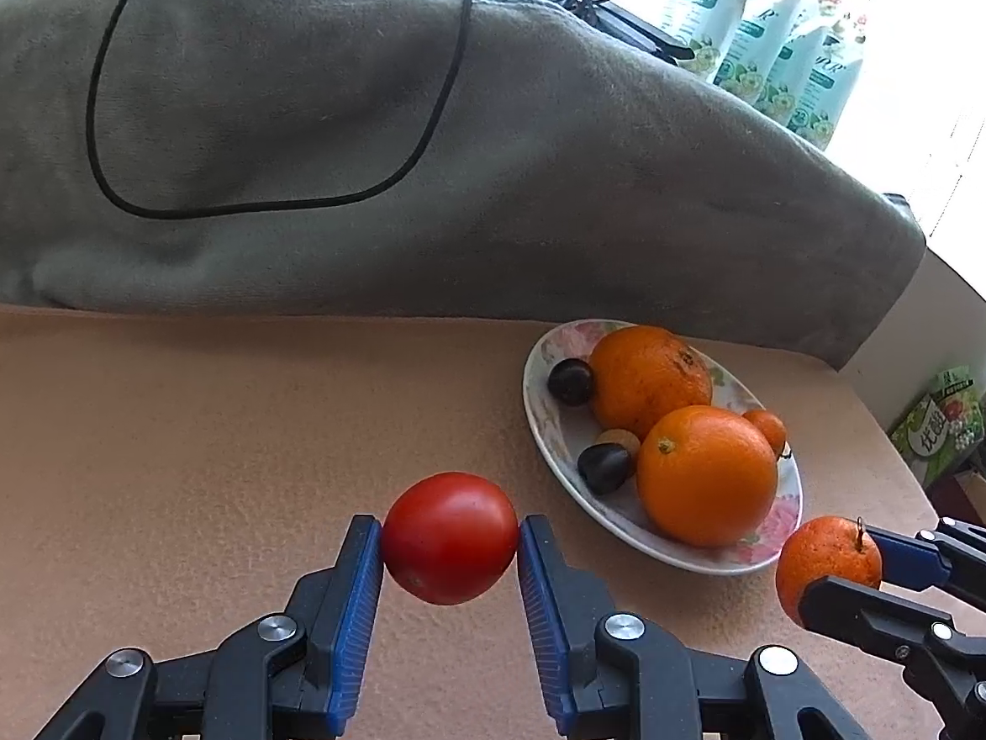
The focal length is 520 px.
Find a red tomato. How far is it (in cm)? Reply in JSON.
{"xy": [450, 538], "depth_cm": 10.8}
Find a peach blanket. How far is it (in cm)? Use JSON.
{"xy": [83, 478], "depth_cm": 18.1}
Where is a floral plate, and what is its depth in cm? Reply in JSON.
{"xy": [756, 553], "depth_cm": 21.0}
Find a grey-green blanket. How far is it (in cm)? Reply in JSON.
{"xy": [310, 150], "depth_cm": 21.1}
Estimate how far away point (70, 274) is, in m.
0.22
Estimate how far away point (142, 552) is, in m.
0.17
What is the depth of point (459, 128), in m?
0.22
